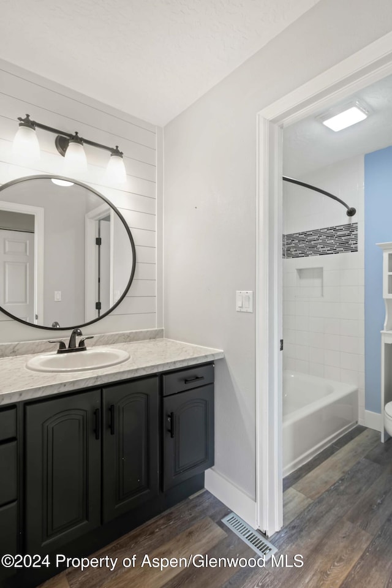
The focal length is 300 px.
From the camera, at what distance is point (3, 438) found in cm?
109

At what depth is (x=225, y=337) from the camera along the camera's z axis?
1730mm

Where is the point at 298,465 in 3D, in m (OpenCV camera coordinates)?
(0.71, 1.19, 2.05)

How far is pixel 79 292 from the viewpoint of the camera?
73.1 inches

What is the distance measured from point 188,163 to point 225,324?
1104 millimetres

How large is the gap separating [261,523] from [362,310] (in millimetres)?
1923

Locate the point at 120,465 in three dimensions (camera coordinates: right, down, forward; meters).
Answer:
(-0.35, 0.80, 1.37)

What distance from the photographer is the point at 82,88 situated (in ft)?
5.97

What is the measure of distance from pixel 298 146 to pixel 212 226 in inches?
51.3

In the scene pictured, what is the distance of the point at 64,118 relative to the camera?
181 centimetres

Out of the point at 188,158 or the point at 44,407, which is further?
the point at 188,158

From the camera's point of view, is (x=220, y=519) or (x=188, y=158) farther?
(x=188, y=158)

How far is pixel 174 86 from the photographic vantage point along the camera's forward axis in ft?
5.89

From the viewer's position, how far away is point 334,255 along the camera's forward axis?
2.84m

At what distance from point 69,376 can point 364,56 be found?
1.72m

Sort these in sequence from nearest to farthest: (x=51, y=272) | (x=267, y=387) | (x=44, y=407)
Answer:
(x=44, y=407) < (x=267, y=387) < (x=51, y=272)

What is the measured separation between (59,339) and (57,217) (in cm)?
73

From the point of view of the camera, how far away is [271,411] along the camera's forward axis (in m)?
1.49

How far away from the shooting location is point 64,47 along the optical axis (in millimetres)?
1527

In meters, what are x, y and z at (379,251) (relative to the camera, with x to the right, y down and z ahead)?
(1.57, -0.36, 2.53)

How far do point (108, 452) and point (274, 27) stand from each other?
2.11 meters

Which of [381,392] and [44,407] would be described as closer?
[44,407]

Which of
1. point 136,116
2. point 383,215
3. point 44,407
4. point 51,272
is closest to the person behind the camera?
point 44,407
